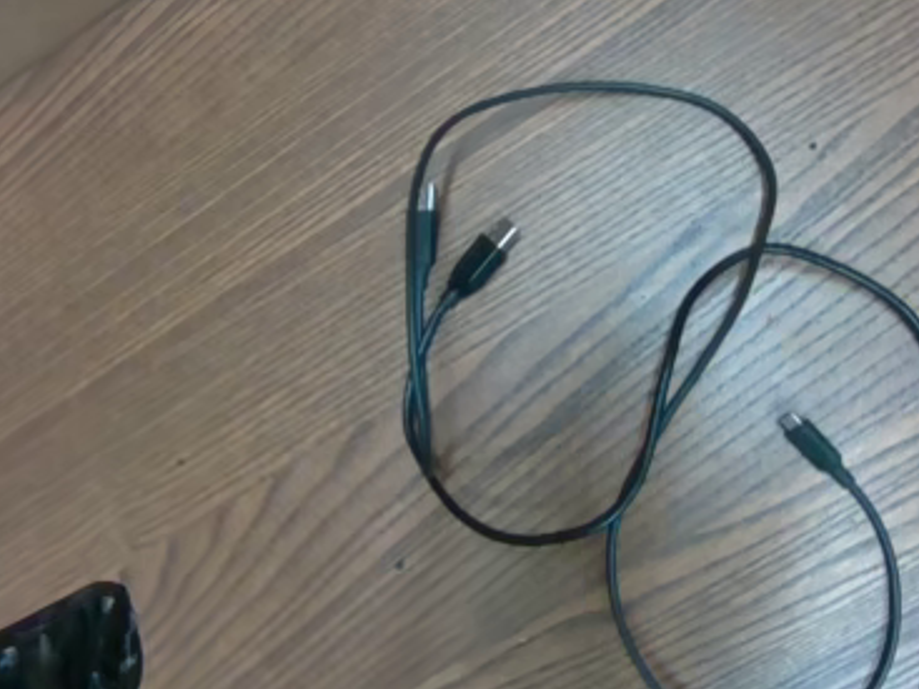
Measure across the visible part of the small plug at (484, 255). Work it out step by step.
True size ≈ 4.2 cm
Endpoints: (454, 292), (512, 224)
Apparent size = √((512 - 454)² + (292 - 224)²) = 89 px
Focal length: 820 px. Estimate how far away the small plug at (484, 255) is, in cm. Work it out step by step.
Depth = focal length × true size / apparent size = 820 × 4.2 / 89 = 38.7 cm
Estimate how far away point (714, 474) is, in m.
0.361
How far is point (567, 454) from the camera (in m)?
0.371
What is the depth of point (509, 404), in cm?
37.7
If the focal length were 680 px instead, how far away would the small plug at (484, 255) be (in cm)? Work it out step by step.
Depth = focal length × true size / apparent size = 680 × 4.2 / 89 = 32.1 cm
